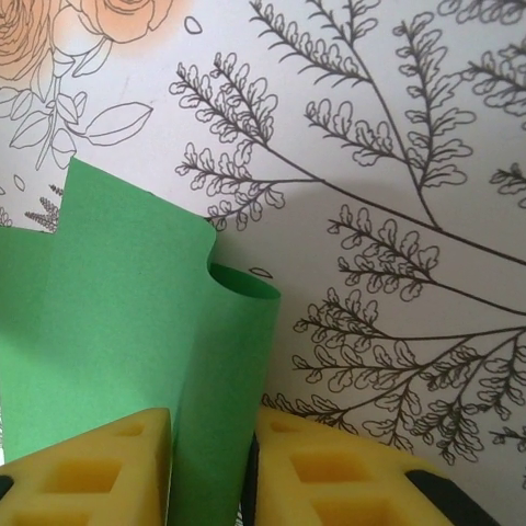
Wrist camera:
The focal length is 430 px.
Input: Report the horizontal and vertical correction that brings the gripper in line with the green sheet at column 117, row 326. Use cm. Number only. Count right and down as positive.
Output: [-2.2, -1.2]
Input: Compute the distance along the gripper's forward axis from the finger tips to the green sheet at column 117, row 326. Use cm. Number only.
Output: 2.1
